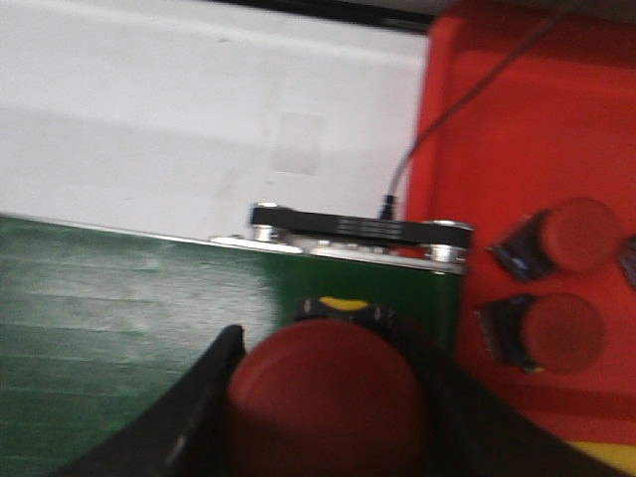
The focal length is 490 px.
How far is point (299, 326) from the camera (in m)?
0.089
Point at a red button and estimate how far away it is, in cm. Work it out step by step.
Location: (561, 327)
Endpoints: (534, 360), (591, 304)
Apparent span = √((591 − 534)² + (360 − 304)²) = 80 px
Actual span ≈ 3.8 cm
Distance = focal length × actual span / apparent span = 490 × 3.8 / 80 = 23.3 cm
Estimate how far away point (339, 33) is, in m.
0.336
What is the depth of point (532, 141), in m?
0.323
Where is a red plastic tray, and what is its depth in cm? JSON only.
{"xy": [547, 138], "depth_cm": 32.4}
